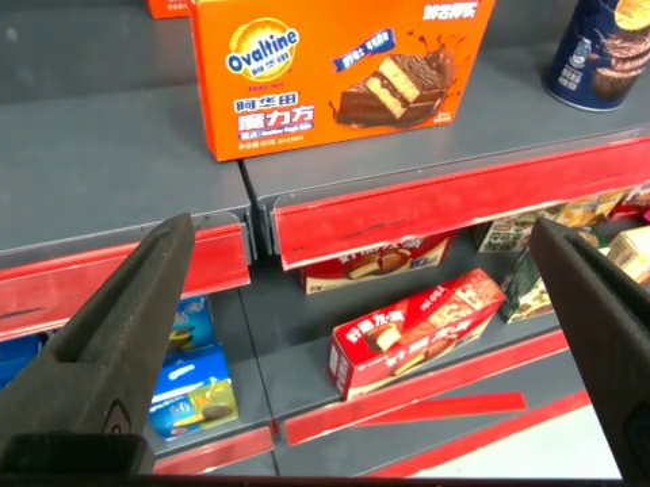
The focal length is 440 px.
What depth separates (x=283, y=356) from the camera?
0.625 meters

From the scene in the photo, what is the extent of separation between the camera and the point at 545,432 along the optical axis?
3.367 ft

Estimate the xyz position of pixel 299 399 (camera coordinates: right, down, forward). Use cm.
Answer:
(-3.3, 20.8, 58.7)

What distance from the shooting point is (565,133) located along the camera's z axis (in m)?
0.317

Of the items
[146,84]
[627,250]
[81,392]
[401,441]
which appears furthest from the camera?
[401,441]

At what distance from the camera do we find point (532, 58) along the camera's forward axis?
38.5 cm

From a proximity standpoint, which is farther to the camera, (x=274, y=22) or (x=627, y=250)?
(x=627, y=250)

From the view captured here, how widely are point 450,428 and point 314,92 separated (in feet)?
2.892

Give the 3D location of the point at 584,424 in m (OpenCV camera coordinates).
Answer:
(0.622, 0.434, 1.036)

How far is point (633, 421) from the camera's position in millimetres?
78

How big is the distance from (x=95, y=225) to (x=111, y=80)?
0.472 ft

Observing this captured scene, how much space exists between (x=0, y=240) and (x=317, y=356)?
1.482 feet

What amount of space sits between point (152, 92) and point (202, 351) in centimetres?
28.6

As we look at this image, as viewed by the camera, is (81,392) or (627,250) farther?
(627,250)

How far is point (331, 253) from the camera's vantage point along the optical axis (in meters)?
0.277

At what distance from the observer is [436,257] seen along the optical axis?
0.715m

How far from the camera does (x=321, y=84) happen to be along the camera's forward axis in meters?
0.257

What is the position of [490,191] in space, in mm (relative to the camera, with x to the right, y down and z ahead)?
(113, -35, 296)

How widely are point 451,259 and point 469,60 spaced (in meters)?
0.514

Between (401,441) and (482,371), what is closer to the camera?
(482,371)

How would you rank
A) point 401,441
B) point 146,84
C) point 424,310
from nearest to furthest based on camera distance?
point 146,84
point 424,310
point 401,441

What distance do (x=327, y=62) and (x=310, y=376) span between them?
460 millimetres

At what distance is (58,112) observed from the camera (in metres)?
0.303
